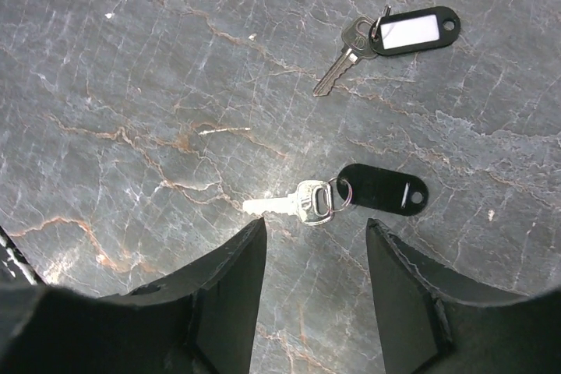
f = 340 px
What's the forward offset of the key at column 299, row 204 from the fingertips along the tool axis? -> About 3.2 centimetres, forward only.
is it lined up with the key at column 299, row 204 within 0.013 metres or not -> no
